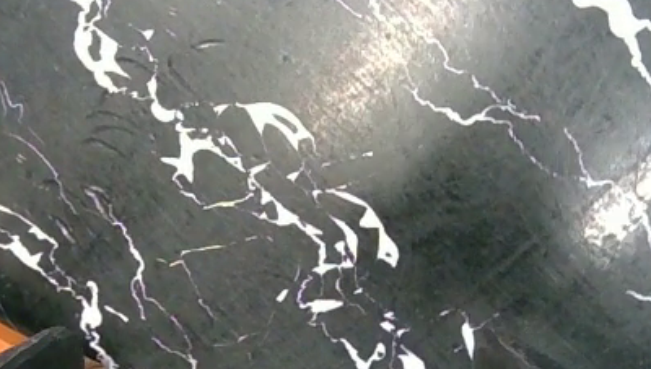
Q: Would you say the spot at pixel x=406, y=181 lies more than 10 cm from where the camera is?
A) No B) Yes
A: B
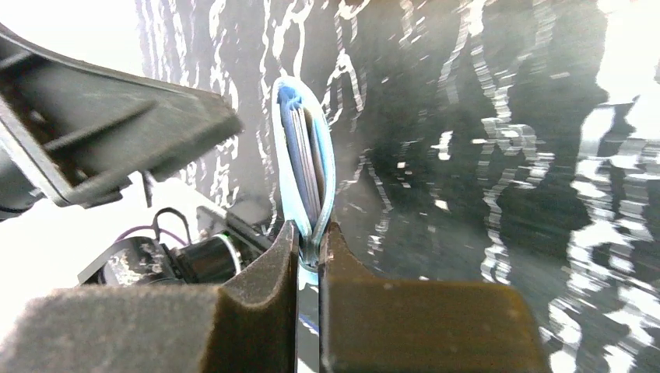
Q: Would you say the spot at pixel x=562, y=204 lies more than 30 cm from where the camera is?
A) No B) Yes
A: A
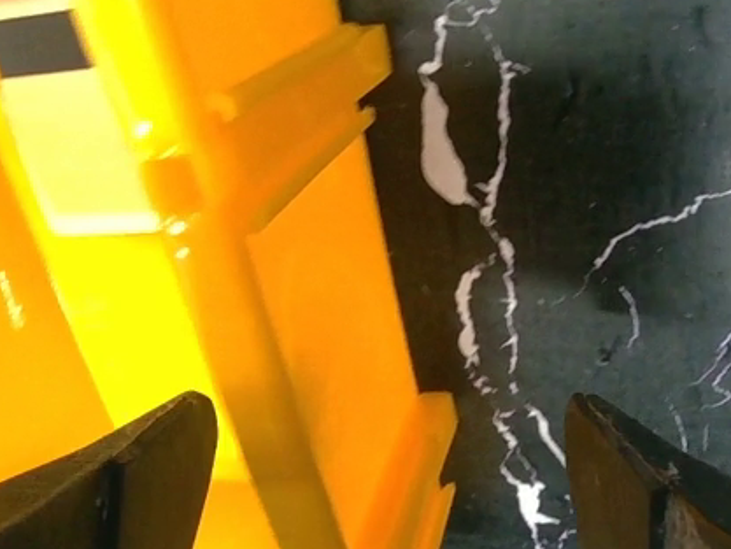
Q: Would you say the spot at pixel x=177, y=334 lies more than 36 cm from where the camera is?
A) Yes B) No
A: B
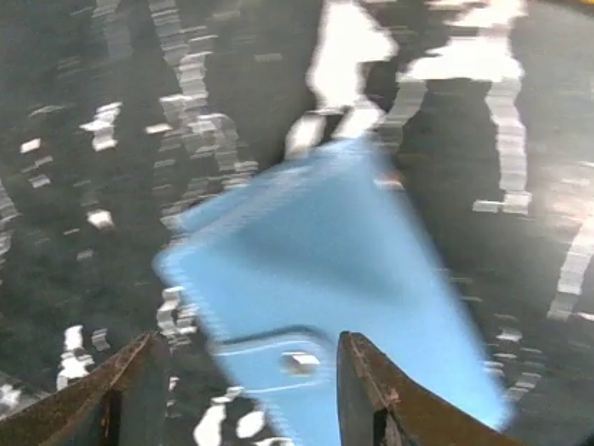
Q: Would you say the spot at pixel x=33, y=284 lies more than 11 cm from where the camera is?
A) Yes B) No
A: A
